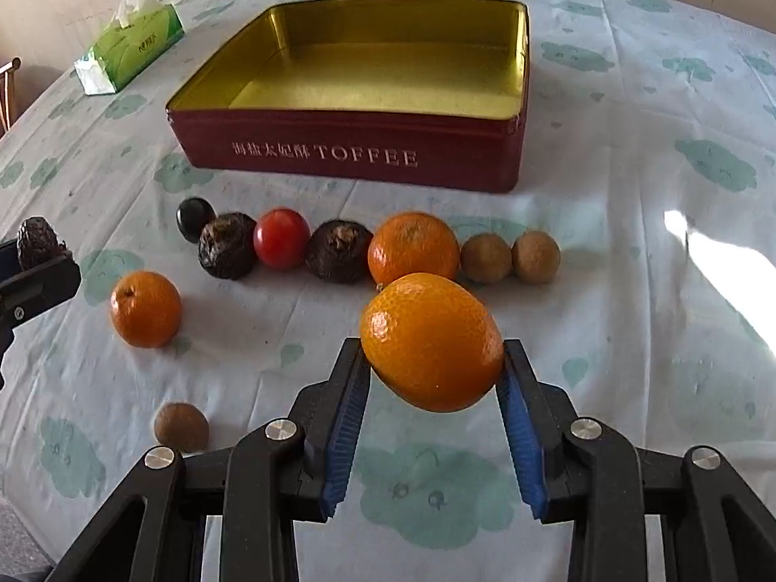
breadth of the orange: 0.04 meters
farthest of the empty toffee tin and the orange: the empty toffee tin
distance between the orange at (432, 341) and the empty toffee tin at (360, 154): 0.15 meters
